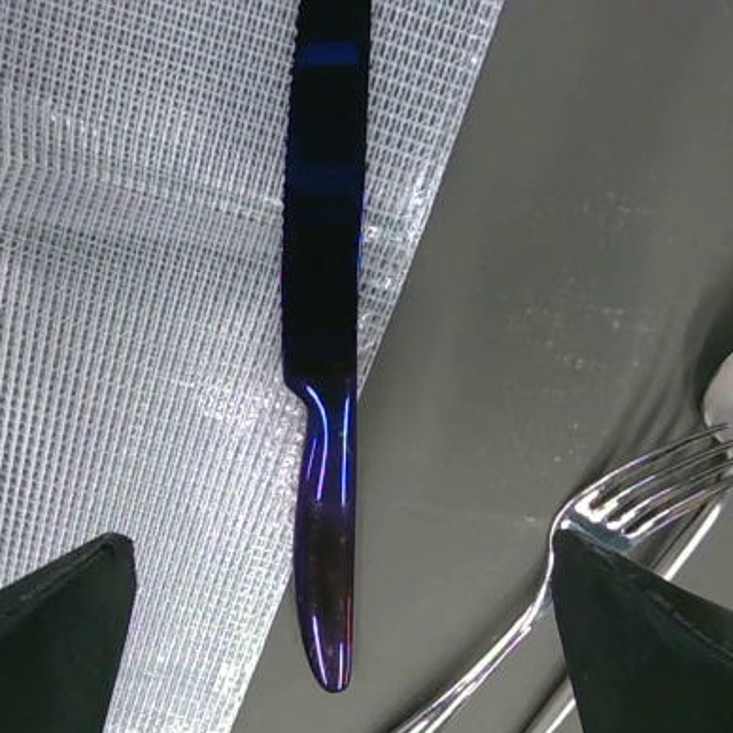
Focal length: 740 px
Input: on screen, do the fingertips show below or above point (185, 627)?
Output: above
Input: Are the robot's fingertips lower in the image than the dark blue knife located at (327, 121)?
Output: yes
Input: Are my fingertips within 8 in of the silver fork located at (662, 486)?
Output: yes
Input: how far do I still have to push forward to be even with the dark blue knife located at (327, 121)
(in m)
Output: ~0.081 m
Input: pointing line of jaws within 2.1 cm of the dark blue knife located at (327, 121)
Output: no
